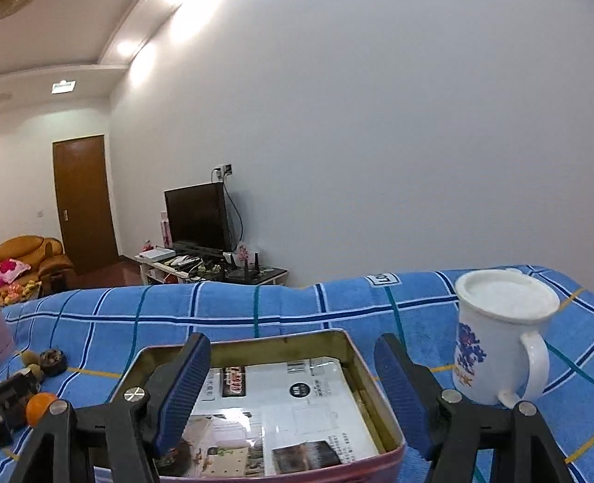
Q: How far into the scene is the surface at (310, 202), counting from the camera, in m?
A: Looks like 1.45 m.
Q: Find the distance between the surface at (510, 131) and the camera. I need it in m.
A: Estimated at 0.77 m.
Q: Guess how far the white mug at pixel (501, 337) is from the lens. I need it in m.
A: Somewhere near 0.16 m.
